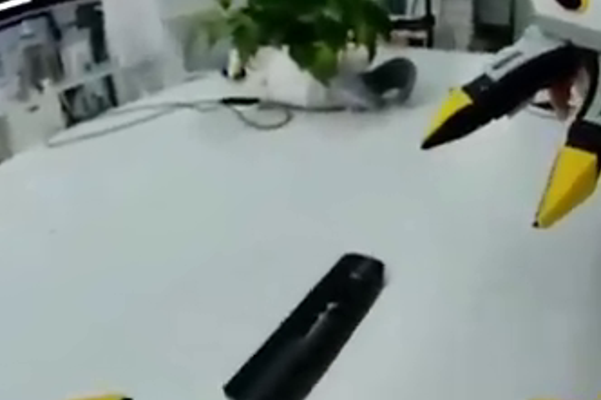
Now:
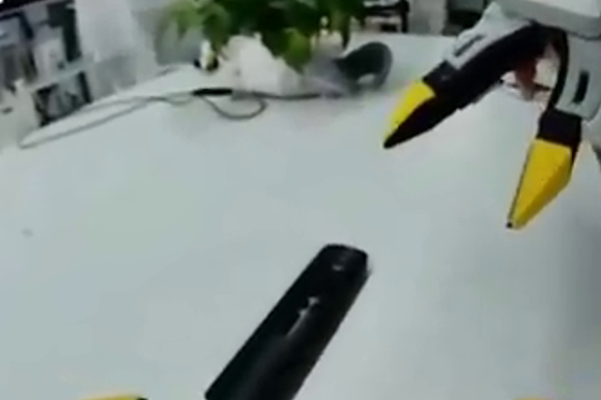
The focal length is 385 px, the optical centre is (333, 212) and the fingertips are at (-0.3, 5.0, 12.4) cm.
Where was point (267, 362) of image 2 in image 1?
[285, 362]
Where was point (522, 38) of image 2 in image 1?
[557, 57]
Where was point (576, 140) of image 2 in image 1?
out of view
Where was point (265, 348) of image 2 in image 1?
[283, 348]
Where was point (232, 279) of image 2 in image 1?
[254, 283]
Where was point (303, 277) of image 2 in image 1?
[322, 284]
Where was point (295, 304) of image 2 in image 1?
[314, 309]
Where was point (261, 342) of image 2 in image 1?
[280, 343]
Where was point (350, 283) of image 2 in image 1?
[367, 291]
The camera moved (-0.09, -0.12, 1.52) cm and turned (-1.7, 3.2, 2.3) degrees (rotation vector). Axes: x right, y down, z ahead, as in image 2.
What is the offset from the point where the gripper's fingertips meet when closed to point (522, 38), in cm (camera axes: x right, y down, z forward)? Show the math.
In image 1: (557, 57)
Lens distortion: too large to triangulate
Depth by eye ~ 20.9 cm
Right of the camera ~ 12.2 cm
Down from the camera ~ -11.2 cm
From the fingertips = (right, down, depth) - fingertips = (12.2, -11.2, 20.9) - (-0.3, 5.0, 12.4) = (12.5, -16.2, 8.5) cm
Between the fingers? no
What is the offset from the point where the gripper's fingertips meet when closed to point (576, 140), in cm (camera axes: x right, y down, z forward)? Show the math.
In image 1: out of view, so can't triangulate
Depth by eye ~ 17.6 cm
Right of the camera ~ 13.2 cm
Down from the camera ~ -3.9 cm
From the fingertips = (right, down, depth) - fingertips = (13.2, -3.9, 17.6) - (-0.3, 5.0, 12.4) = (13.5, -8.9, 5.2) cm
Between the fingers? no
